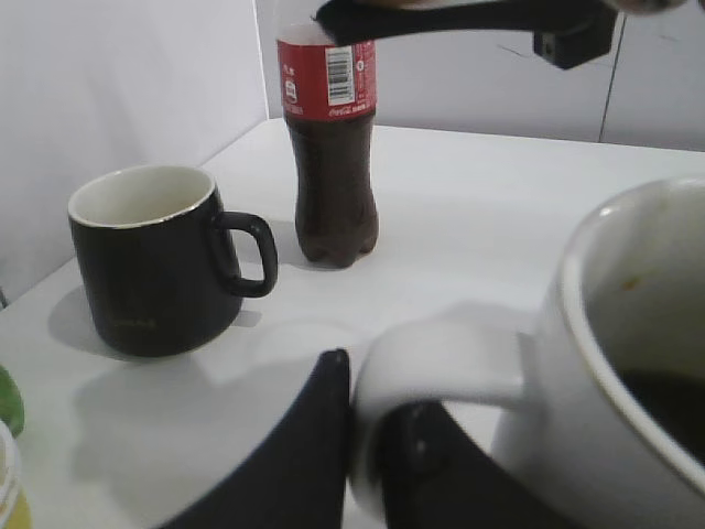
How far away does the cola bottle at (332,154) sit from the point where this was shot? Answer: Roughly 35.4cm
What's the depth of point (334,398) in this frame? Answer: Roughly 9.4cm
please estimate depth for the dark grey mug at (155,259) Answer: Roughly 29.2cm
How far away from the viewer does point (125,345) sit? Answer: Roughly 31.7cm
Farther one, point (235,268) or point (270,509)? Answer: Point (235,268)
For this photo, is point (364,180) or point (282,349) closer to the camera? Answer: Point (282,349)
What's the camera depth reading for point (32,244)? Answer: Roughly 38.5cm
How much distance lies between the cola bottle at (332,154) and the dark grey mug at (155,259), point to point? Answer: Roughly 13.0cm
